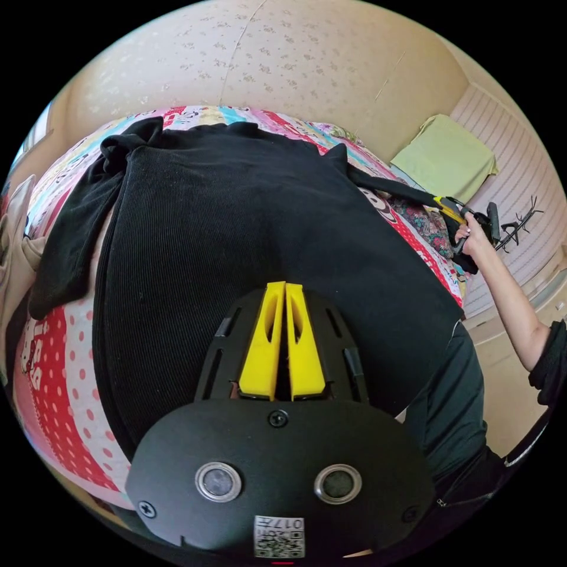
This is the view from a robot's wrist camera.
Estimate the distance between the camera and pixel (155,223). [inches] Digits only. -> 5.1
Report the depth value at pixel (148,220). [inches] Digits only. -> 5.1
Tell me whether pixel (280,153) is closer to the camera than pixel (284,418). Reply YES or NO. -> NO
Say how far pixel (280,153) is from pixel (192,225). [inches] Digits only. -> 14.5
In this photo, does pixel (196,235) lie less than 4.1 in from the point the shot was taken from? Reply YES or NO. -> NO
Any idea how far pixel (196,235) is from pixel (181,247) (inches)? Digits only. -> 0.8
